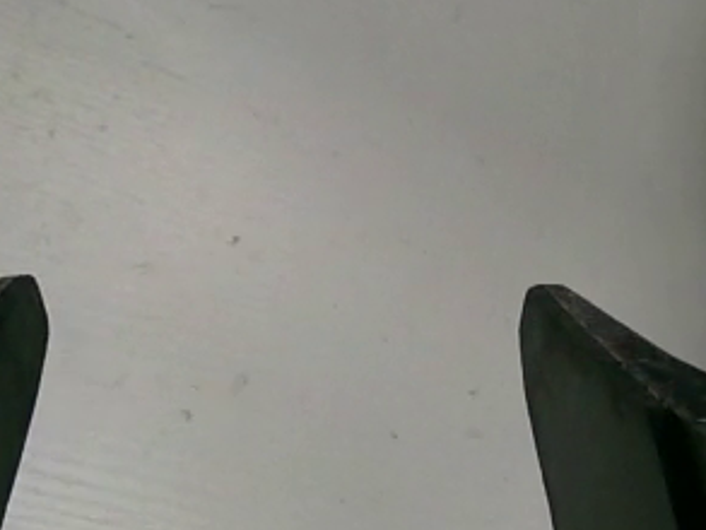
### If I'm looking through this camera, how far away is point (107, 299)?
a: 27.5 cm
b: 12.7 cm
a

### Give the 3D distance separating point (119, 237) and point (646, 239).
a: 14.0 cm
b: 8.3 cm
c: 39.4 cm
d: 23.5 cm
d

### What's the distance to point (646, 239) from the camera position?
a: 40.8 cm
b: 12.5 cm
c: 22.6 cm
a

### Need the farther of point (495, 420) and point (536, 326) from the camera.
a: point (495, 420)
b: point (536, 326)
a

